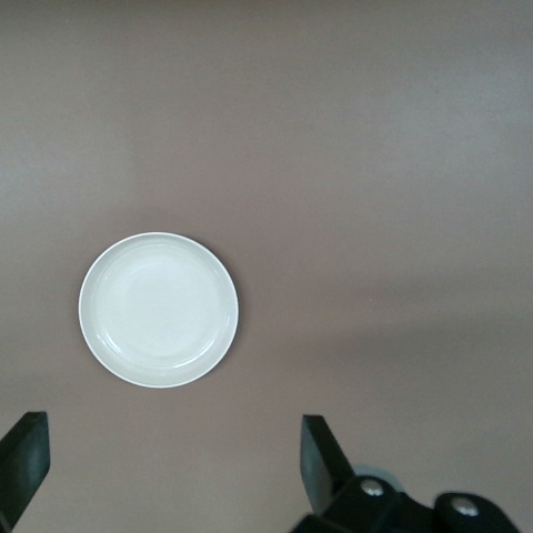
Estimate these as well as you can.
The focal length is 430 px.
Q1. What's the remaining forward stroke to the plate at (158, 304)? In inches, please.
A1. 15.4 inches

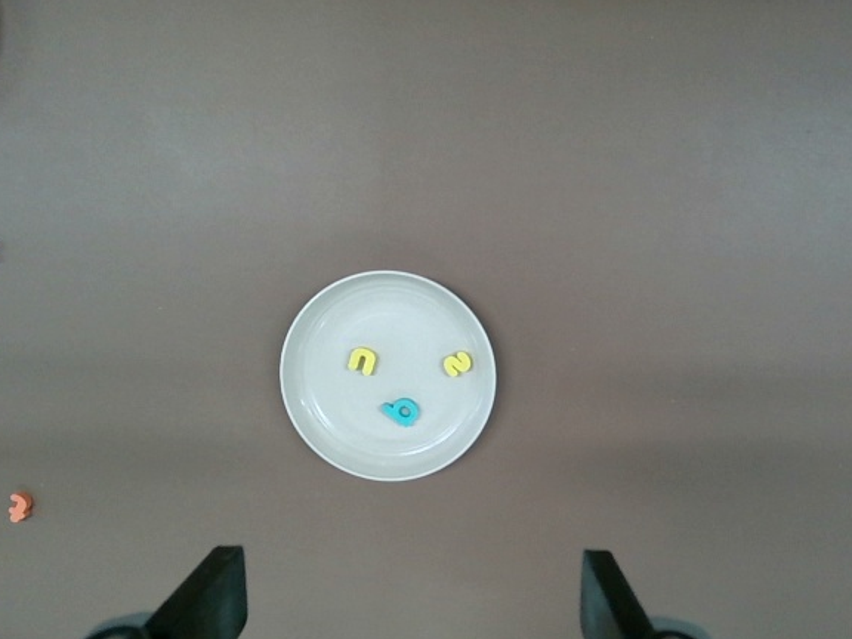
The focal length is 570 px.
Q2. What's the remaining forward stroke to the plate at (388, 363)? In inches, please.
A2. 15.2 inches

